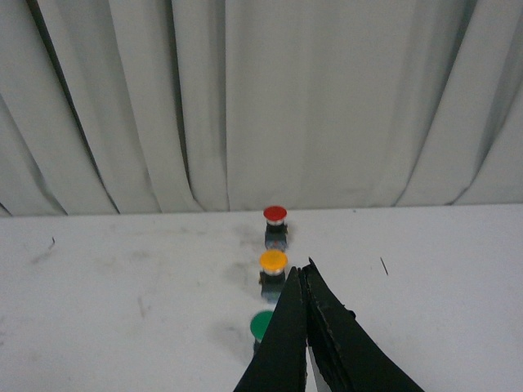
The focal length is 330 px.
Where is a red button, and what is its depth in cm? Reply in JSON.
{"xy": [274, 212], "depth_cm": 52.6}
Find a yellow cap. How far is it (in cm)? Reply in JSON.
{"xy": [273, 260], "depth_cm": 43.3}
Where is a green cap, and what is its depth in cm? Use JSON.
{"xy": [260, 322], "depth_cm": 35.2}
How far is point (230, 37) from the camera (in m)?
0.43
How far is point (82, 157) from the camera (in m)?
0.57
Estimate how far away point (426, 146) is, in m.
0.55
